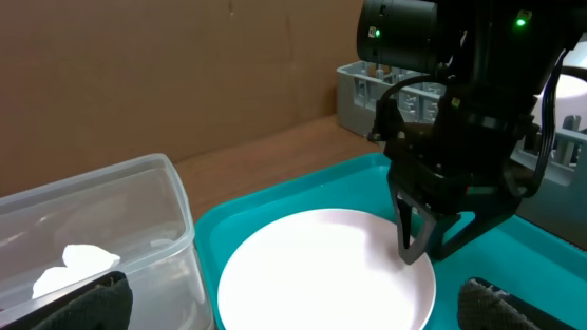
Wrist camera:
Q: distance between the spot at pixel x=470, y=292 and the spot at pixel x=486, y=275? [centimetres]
24.9
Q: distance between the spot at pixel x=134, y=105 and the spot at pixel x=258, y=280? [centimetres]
37.5
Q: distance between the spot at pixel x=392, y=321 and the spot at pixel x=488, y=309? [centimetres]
20.8
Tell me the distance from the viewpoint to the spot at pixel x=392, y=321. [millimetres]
266
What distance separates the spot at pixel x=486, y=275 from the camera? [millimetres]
297
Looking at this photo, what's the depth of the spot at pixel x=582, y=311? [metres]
0.256
